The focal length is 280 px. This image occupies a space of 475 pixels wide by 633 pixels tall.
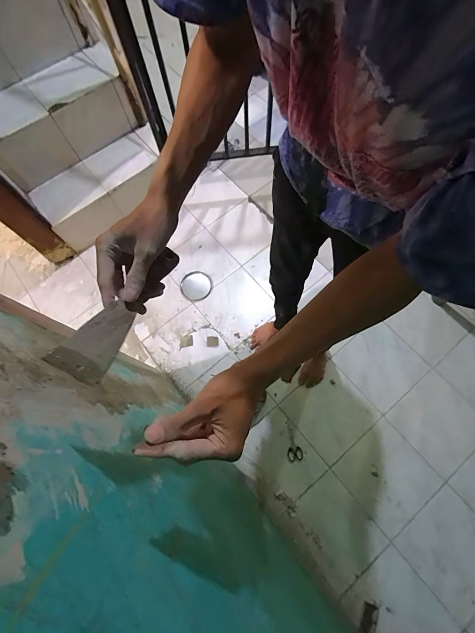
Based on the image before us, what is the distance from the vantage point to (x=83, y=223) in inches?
53.39

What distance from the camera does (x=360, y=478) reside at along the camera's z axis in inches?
42.37

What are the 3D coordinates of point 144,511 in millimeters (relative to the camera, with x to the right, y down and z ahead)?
(-118, 247, 360)

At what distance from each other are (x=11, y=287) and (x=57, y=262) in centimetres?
25.2

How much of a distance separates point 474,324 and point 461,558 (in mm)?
891

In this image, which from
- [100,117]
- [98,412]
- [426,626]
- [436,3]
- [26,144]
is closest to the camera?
[436,3]

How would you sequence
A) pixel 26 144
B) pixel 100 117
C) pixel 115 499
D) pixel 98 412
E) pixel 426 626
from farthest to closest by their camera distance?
pixel 100 117, pixel 26 144, pixel 426 626, pixel 98 412, pixel 115 499

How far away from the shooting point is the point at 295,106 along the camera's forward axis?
0.32m

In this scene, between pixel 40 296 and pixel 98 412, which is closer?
pixel 98 412

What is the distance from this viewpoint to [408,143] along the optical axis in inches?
9.76

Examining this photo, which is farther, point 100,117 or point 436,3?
point 100,117

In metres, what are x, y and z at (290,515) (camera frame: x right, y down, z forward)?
(0.192, 0.723, 1.035)

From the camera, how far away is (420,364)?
1.19 meters

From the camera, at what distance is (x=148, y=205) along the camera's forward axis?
32.4 centimetres

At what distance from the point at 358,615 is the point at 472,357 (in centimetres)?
104.1

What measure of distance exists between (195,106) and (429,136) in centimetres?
25.6

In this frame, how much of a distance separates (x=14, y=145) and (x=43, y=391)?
127.0cm

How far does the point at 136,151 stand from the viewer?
52.89 inches

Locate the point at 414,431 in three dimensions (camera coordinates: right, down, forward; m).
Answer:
(0.695, 0.453, 1.118)

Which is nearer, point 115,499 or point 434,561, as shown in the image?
point 115,499

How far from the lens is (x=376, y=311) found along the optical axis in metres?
0.32

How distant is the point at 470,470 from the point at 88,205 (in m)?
1.92

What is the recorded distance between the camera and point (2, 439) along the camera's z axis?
0.24 metres
